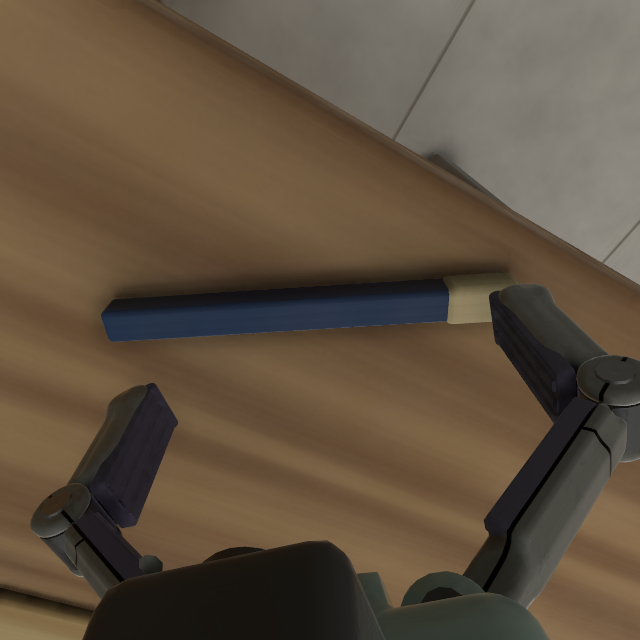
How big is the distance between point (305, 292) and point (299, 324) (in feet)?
0.036

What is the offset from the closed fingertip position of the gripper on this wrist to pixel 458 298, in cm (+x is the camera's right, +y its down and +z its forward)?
(4.4, -1.8, 2.2)

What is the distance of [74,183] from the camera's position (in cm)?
14.4

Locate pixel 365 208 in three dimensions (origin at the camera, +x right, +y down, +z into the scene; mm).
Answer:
(15, -36, 149)

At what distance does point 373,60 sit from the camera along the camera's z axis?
2.490ft

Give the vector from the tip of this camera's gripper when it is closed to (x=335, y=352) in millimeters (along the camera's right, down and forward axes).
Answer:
(5, 1, 48)

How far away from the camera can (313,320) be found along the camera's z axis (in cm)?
15.6

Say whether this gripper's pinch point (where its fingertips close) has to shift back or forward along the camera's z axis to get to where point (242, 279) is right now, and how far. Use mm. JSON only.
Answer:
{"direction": "forward", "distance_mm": 32}

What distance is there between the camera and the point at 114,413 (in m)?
0.121

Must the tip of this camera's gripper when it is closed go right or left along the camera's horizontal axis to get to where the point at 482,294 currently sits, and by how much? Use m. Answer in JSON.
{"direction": "right", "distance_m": 0.052}

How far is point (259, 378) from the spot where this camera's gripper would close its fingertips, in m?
0.060

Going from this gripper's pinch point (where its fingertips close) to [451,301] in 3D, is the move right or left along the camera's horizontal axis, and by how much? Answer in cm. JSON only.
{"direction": "right", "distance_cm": 4.2}

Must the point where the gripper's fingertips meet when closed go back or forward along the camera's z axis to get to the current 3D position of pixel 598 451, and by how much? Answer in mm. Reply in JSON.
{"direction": "back", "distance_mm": 54}

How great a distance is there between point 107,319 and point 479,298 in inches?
4.81

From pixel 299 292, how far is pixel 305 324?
0.011 metres

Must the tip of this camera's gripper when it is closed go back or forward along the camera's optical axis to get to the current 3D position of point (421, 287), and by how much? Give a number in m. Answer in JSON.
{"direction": "forward", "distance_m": 0.026}

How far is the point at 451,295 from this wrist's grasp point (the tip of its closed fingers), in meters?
0.051

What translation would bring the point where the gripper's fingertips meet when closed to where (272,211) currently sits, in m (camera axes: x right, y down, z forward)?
(-0.016, -0.046, 0.020)

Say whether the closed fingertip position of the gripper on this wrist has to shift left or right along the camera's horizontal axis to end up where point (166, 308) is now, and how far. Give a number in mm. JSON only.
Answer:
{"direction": "left", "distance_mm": 51}

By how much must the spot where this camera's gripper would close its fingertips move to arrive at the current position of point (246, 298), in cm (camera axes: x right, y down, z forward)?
(-2.5, -1.8, 2.7)
